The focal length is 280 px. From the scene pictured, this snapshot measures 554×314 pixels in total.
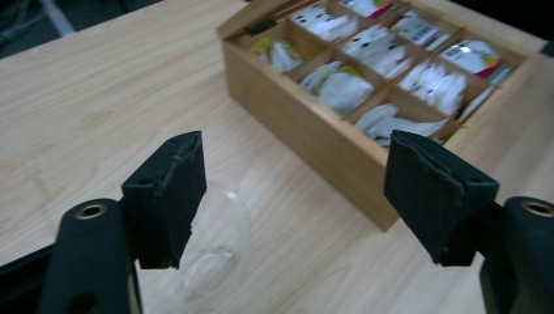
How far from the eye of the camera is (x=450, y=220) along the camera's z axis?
0.07 meters

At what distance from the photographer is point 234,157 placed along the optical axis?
0.955 feet

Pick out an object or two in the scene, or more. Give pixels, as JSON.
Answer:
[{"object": "clear glass cup", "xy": [213, 251]}]

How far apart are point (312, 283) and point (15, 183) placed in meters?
0.29

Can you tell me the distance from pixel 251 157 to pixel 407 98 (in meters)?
0.16

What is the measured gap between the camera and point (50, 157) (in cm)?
28.5

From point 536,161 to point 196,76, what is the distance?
397 millimetres

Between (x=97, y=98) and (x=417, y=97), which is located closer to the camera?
(x=417, y=97)

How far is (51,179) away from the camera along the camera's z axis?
0.889ft

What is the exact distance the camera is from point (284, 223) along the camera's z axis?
0.833 ft

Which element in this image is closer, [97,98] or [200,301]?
[200,301]

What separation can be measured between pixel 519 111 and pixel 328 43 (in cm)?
25.5

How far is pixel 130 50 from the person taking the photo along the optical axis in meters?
0.39

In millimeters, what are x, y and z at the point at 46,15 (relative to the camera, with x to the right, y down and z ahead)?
(-1312, -808, 1602)

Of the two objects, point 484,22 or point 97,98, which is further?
point 484,22

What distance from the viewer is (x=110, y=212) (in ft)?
0.22

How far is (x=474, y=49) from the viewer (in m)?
0.29

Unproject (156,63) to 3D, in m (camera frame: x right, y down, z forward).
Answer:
(-0.159, -0.124, 0.372)
